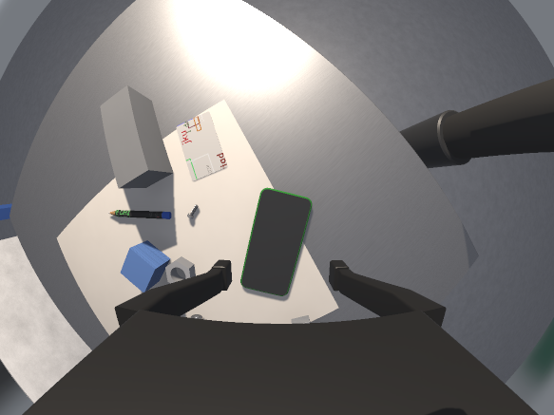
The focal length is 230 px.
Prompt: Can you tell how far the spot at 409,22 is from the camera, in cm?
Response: 109.9 cm.

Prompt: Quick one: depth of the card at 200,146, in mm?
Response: 294 mm.

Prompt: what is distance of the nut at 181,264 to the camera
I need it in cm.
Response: 28.9 cm.

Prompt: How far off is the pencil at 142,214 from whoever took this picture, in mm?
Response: 294 mm.

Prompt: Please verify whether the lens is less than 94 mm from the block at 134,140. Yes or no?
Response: No.

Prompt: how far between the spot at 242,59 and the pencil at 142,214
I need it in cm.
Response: 27.0 cm.

